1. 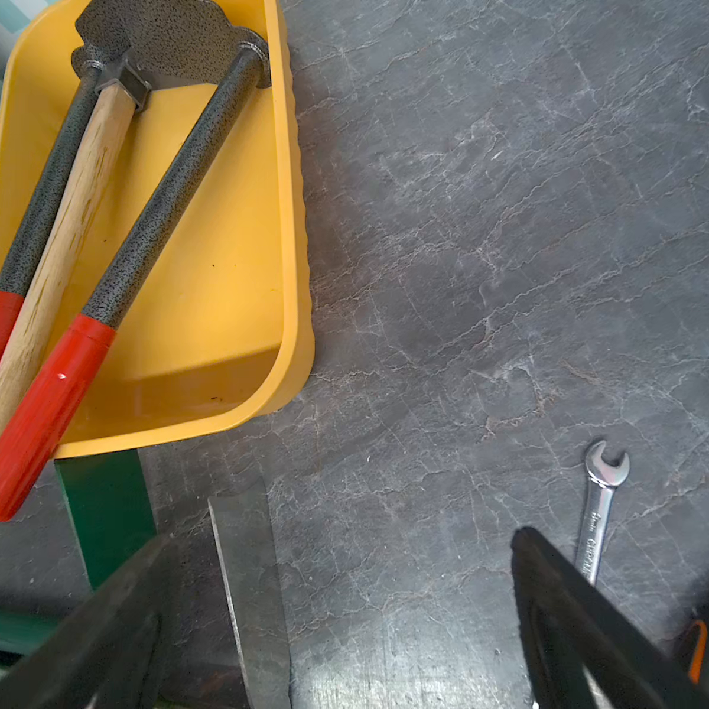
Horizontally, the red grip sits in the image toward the left.
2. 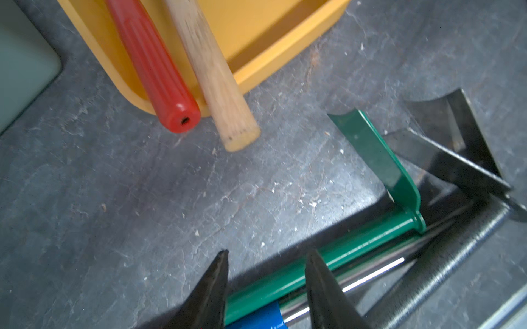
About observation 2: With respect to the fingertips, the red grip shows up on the left side of the frame.
